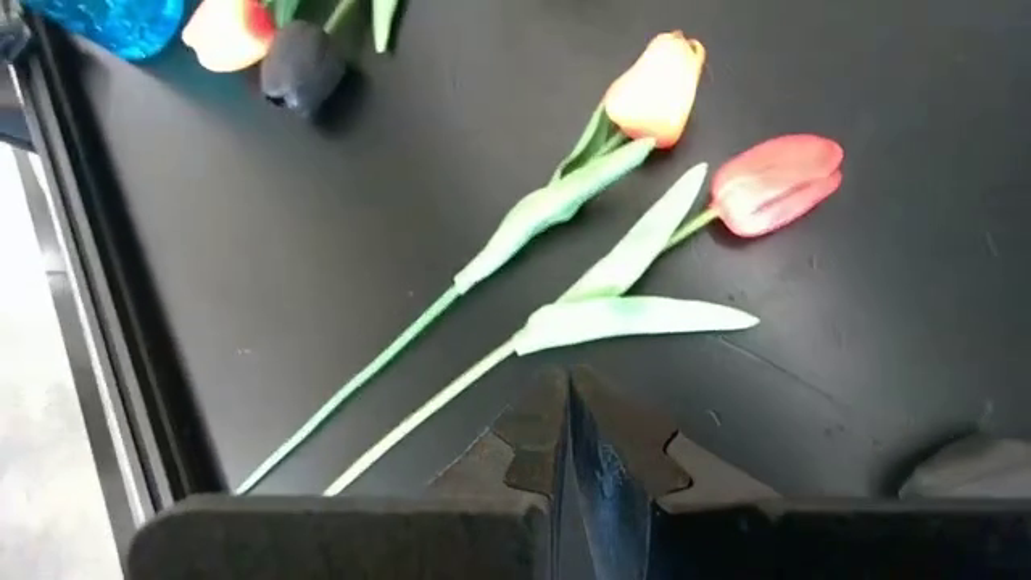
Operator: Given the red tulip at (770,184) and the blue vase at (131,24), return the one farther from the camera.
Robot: The blue vase
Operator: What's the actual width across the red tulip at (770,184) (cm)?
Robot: About 3.1 centimeters
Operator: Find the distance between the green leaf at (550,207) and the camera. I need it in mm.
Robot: About 222 millimeters
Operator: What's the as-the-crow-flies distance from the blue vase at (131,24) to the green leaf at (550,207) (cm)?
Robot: About 27.0 centimeters
